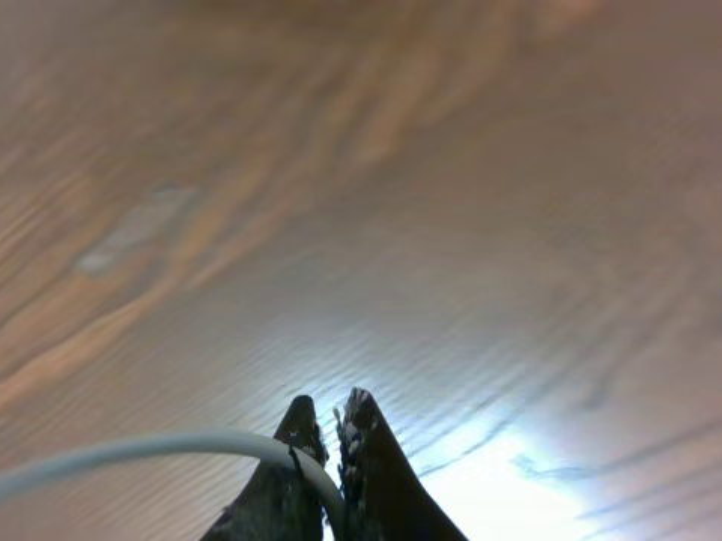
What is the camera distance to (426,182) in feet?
0.84

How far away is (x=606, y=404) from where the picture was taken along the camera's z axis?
27.5 cm

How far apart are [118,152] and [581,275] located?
10.03 inches

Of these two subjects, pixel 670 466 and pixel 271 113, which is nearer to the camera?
pixel 271 113

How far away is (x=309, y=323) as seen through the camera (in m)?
0.27

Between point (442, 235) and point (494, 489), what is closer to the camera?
point (442, 235)

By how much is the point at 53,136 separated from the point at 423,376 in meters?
0.24

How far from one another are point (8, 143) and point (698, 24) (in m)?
0.36

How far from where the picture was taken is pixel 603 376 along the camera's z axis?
272 millimetres

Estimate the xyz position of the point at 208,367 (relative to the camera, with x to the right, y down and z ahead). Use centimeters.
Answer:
(-8.7, 5.5, 27.2)

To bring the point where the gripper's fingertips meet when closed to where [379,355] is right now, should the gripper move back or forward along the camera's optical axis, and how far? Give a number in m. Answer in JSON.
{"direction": "forward", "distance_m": 0.176}

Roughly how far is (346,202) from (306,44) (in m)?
0.08

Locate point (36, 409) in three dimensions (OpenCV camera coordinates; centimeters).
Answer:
(-19.4, 8.3, 27.7)

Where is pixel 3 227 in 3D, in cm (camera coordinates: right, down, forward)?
(-20.1, -2.4, 25.9)

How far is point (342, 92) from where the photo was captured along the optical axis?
24.8cm

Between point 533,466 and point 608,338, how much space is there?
3.24 inches

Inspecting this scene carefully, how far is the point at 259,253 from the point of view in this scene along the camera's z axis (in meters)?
0.26

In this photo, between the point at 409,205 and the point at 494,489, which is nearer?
the point at 409,205

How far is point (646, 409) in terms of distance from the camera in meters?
0.28

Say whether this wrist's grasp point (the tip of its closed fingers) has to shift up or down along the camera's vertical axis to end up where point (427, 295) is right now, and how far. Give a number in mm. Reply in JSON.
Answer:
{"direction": "up", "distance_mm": 21}

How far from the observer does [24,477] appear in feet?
0.93

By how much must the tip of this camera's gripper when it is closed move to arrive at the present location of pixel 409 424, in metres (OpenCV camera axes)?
(0.034, 0.052, 0.182)

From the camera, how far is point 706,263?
262 mm

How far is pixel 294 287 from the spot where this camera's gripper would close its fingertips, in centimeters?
17.4

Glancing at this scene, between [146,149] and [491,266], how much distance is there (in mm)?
194
